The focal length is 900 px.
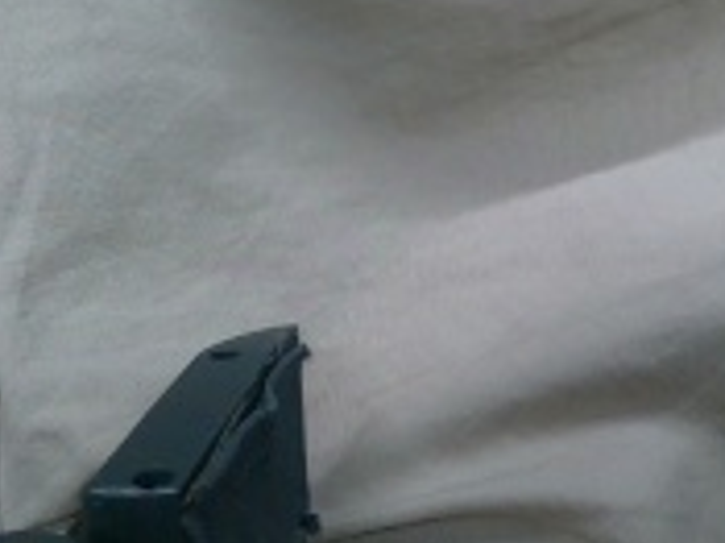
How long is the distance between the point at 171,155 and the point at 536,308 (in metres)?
0.053

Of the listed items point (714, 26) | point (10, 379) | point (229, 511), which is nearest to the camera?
point (229, 511)

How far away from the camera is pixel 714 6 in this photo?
125mm

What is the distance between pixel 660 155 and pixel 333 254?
0.152 feet

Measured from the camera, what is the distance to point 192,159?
0.122 metres

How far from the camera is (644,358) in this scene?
0.095m

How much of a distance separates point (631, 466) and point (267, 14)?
0.082 metres

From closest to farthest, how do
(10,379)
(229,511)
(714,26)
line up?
(229,511)
(10,379)
(714,26)

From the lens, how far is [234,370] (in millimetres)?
89

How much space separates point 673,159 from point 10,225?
0.085 metres

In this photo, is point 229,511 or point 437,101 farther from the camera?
point 437,101

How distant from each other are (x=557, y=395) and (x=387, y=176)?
0.041 m

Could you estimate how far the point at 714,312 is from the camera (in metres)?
0.095

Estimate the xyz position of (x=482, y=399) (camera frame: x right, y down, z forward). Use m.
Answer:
(0.013, 0.014, 0.095)

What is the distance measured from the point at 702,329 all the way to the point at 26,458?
0.074 meters

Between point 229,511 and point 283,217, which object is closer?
point 229,511

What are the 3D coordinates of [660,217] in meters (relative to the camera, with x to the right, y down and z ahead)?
(0.037, -0.007, 0.110)

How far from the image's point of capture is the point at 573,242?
10.8 centimetres

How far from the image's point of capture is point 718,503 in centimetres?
8.9

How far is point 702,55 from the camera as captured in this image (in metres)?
0.125

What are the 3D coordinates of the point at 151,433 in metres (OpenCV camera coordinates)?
(-0.017, 0.014, 0.077)

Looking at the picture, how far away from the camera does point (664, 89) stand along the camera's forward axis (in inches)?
4.89

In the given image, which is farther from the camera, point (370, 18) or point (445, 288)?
point (370, 18)
